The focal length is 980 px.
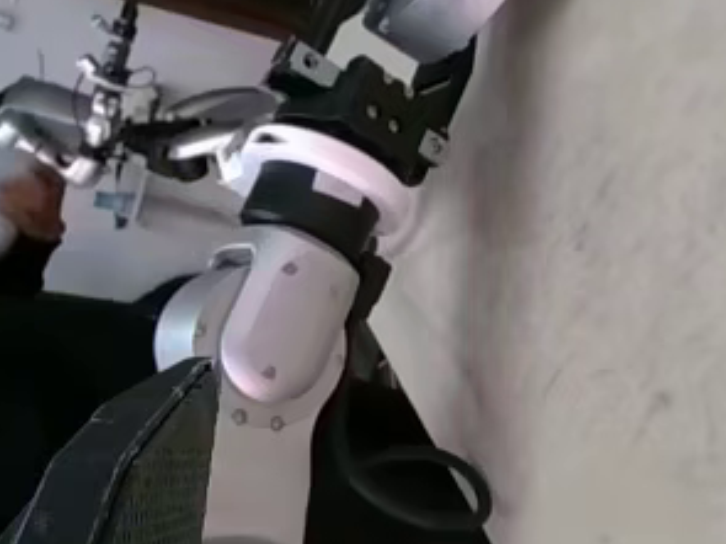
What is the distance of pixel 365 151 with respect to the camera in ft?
1.187

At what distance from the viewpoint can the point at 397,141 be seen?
36.3cm

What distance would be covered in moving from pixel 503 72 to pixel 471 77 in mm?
30

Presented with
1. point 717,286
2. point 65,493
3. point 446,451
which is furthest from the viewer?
point 446,451

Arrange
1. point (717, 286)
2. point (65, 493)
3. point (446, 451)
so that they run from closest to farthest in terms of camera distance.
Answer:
point (65, 493) → point (717, 286) → point (446, 451)

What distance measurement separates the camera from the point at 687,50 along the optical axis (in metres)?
0.275

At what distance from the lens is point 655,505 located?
0.846ft

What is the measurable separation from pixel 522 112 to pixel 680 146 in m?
0.098

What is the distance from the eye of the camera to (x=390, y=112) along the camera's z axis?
0.362 metres

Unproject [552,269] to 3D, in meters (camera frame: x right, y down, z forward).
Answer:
(0.064, -0.001, 0.328)

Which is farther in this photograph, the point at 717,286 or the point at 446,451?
the point at 446,451

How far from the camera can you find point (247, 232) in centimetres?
36.1

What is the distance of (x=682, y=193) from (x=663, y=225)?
0.45 inches

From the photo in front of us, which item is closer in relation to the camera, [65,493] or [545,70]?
[65,493]

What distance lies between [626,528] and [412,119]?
0.563ft

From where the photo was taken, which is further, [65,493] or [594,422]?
[594,422]

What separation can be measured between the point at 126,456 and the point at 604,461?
0.740 ft

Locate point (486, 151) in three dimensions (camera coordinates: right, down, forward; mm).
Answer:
(50, -48, 388)

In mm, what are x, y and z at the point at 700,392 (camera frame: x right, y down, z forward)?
(87, 31, 248)

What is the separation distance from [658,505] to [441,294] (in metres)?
0.166

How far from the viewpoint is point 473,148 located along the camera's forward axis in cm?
39.9

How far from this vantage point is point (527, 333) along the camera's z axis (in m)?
0.336

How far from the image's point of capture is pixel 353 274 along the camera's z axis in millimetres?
362
